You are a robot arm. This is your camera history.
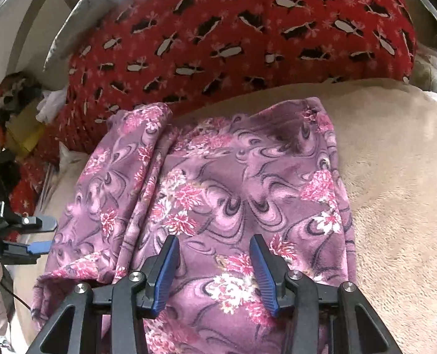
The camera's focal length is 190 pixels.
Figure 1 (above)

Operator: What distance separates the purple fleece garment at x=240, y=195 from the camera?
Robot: ~14cm
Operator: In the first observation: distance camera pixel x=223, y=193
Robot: ~15cm
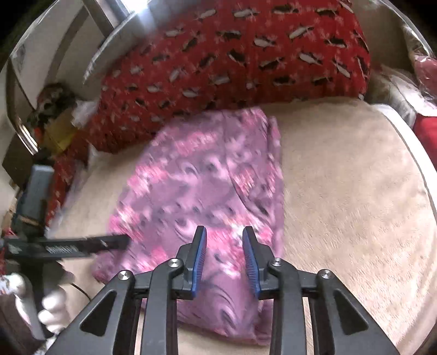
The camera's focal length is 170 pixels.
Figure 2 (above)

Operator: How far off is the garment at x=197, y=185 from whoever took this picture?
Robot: ~19cm
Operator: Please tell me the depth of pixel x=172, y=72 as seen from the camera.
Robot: ~33cm
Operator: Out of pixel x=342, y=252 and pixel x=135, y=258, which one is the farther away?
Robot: Pixel x=135, y=258
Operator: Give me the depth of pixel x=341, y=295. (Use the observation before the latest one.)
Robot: ~6cm
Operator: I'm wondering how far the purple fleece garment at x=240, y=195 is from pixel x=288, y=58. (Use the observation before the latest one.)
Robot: ~25cm
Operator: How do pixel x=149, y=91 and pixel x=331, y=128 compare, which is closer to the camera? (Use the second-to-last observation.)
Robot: Pixel x=331, y=128
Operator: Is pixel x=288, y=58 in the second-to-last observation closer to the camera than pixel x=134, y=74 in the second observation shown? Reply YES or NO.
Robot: YES
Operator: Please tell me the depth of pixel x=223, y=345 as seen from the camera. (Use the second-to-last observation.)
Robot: ~8cm
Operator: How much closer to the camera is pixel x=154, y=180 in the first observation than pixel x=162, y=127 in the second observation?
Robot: 30cm
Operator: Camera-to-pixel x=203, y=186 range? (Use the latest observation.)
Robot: ~18cm
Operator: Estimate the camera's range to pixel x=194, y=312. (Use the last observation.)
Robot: ~11cm
